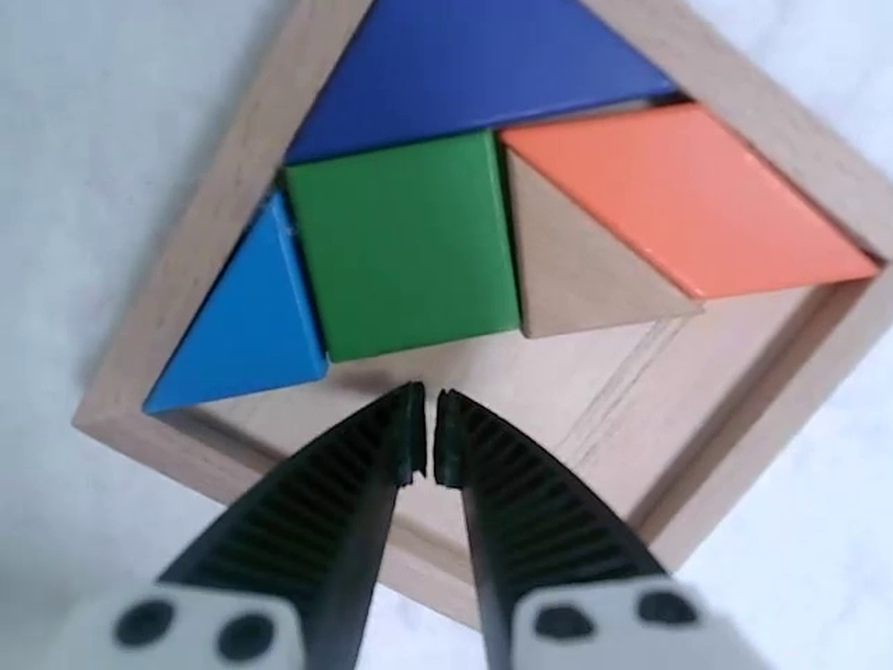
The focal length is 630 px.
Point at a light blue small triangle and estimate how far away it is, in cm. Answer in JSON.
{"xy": [244, 328], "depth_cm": 11.7}
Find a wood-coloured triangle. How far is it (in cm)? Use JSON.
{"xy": [579, 272], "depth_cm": 11.7}
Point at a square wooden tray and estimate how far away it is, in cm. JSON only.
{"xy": [211, 183], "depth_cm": 11.1}
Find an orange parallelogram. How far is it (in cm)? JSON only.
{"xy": [684, 196], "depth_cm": 11.5}
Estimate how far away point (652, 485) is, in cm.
13.8
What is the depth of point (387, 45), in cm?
10.5
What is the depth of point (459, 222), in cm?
11.3
